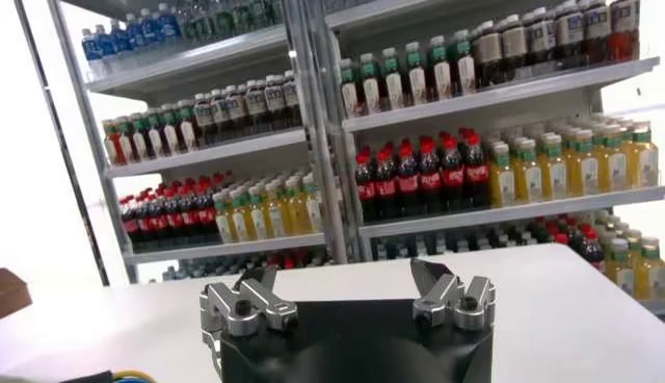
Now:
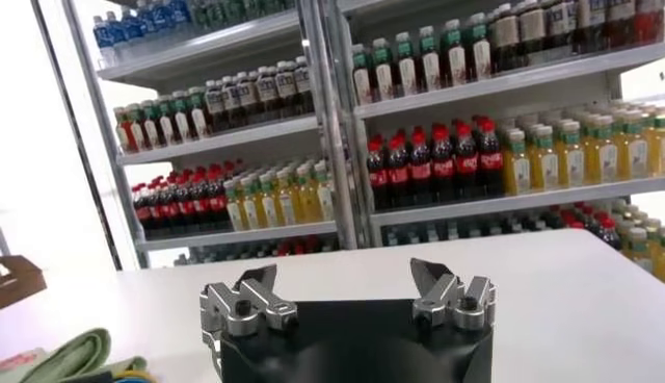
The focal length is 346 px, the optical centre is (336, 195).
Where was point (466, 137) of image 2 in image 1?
[452, 150]
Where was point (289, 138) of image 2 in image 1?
[278, 150]
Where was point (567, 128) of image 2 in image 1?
[550, 141]
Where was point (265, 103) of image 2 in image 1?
[254, 116]
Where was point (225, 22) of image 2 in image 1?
[215, 36]
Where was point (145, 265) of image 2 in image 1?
[134, 280]
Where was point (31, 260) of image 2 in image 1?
[15, 273]
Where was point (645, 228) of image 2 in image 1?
[627, 239]
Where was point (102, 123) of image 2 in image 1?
[91, 135]
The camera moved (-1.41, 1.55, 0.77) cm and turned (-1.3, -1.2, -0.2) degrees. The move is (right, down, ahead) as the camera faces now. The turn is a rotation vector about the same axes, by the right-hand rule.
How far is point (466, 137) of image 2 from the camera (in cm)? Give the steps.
Same point in image 1: (452, 150)
Lens distortion: small
Without the rotation = (452, 150) rotated by (1.3, 1.2, 0.2) degrees = (461, 142)
Disparity in x = 461 - 466 = -5 px, too small to triangulate
Depth by eye ≈ 105.8 cm
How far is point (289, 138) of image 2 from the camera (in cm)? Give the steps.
Same point in image 1: (278, 150)
Lens distortion: small
Without the rotation = (278, 150) rotated by (1.3, 1.2, 0.2) degrees = (285, 142)
Disparity in x = 285 - 289 = -4 px, too small to triangulate
Depth by eye ≈ 151.0 cm
